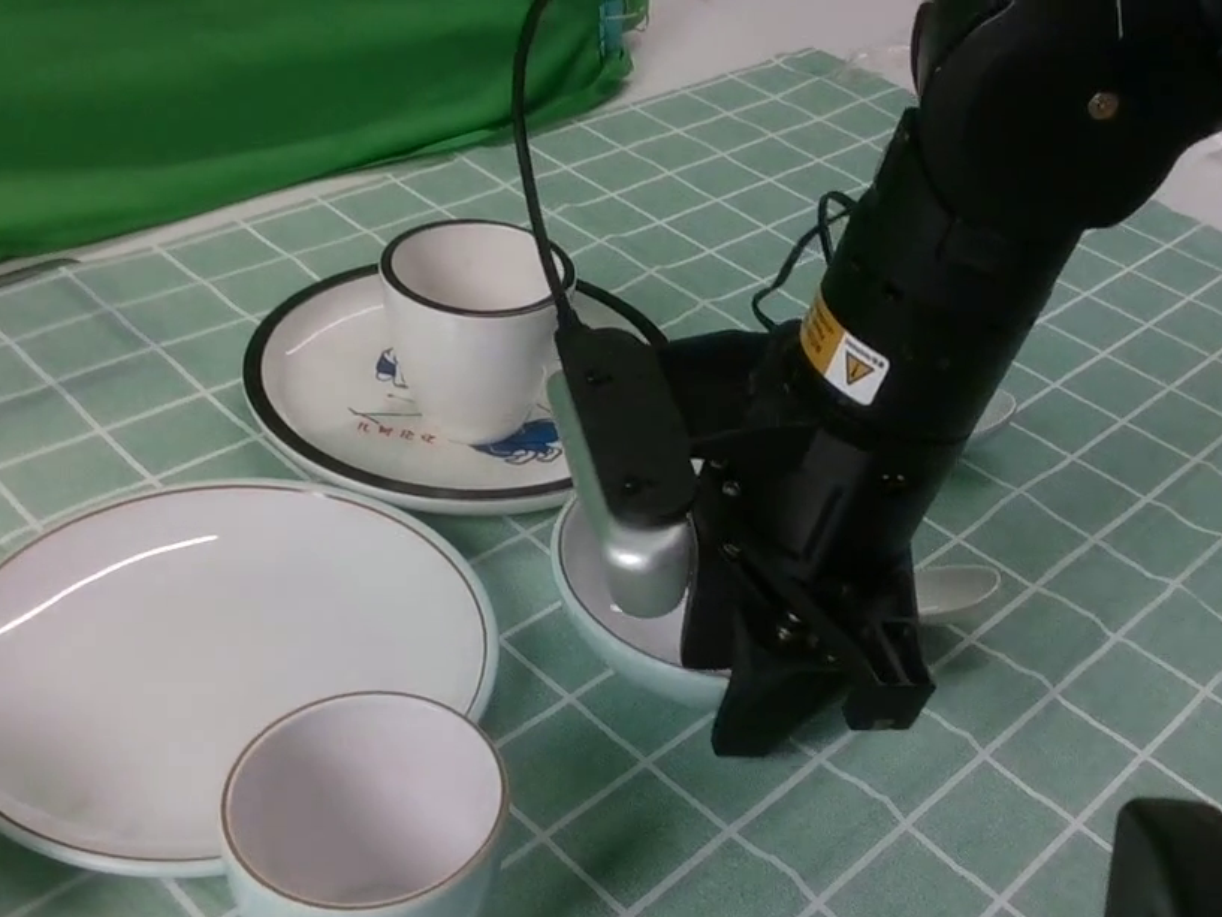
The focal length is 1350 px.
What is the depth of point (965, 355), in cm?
36.1
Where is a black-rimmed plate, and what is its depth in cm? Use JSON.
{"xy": [320, 389], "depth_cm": 59.7}
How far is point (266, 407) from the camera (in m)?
0.556
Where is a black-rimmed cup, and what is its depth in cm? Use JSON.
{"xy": [470, 338], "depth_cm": 52.7}
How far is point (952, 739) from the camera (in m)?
0.494
